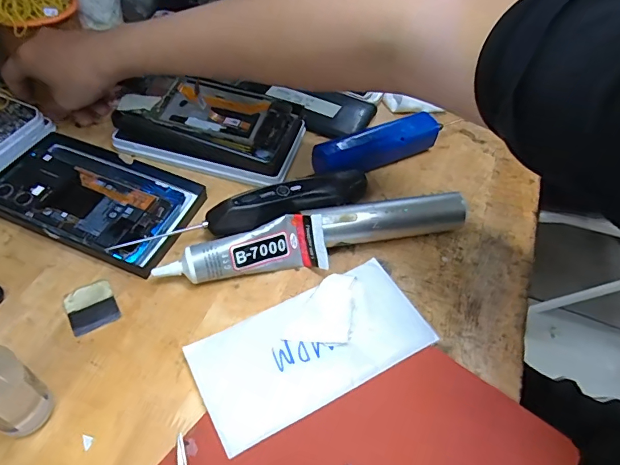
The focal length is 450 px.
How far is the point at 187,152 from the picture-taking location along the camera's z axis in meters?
0.435

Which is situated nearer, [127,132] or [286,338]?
[286,338]

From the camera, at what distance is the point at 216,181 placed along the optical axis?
1.424ft

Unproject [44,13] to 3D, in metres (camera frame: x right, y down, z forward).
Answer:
(-0.262, -0.216, 0.422)

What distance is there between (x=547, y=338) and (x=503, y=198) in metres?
0.948

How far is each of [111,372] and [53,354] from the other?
46mm

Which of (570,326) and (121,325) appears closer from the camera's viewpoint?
(121,325)

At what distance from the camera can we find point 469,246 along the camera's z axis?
0.406 m

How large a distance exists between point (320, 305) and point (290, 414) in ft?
0.269

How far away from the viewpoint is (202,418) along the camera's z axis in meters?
0.285

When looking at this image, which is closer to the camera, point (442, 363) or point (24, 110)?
point (442, 363)

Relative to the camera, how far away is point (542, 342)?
4.000 feet

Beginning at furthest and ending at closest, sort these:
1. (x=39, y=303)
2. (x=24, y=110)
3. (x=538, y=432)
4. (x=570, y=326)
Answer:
(x=570, y=326) > (x=24, y=110) > (x=39, y=303) > (x=538, y=432)

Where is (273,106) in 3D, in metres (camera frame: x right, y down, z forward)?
(-0.038, -0.128, 0.451)

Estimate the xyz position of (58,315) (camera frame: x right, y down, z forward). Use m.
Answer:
(-0.191, 0.062, 0.327)

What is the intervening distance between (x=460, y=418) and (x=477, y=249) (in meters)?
0.159

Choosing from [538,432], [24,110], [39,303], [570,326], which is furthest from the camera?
[570,326]

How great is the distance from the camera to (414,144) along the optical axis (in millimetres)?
460

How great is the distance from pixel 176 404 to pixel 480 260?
0.275 metres

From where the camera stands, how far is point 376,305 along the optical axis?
1.130 ft

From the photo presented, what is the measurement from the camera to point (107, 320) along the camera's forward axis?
0.328 m

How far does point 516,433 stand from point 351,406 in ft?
0.346

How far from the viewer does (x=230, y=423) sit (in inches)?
11.09
